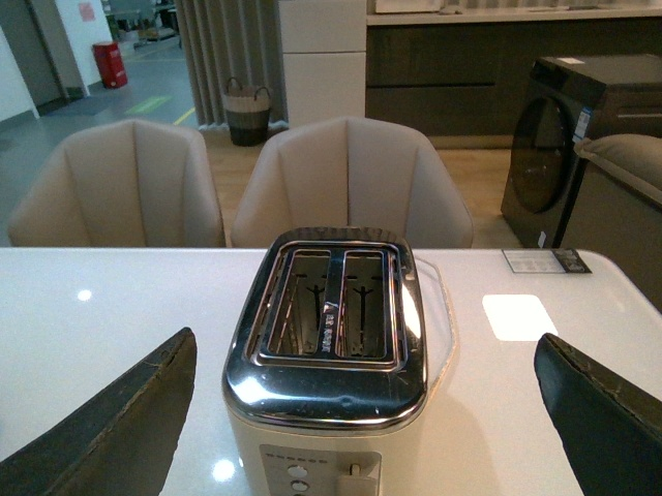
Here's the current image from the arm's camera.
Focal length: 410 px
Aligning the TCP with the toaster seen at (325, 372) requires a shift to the left.
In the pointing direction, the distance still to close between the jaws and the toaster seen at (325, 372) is fourteen centimetres.
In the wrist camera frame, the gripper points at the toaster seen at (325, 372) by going down.
